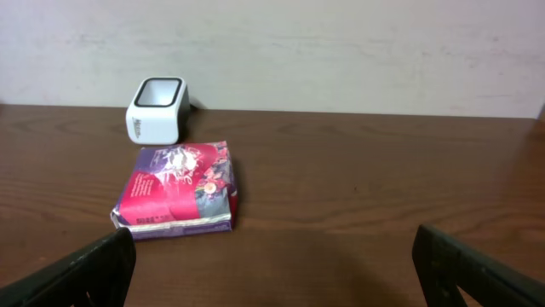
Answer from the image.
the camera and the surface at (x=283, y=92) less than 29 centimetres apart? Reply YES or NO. NO
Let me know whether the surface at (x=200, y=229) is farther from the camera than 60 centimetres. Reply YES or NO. NO
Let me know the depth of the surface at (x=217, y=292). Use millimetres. 253
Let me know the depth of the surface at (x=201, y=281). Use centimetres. 26.2
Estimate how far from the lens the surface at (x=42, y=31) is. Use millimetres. 533
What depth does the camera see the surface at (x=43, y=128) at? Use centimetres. 52.9
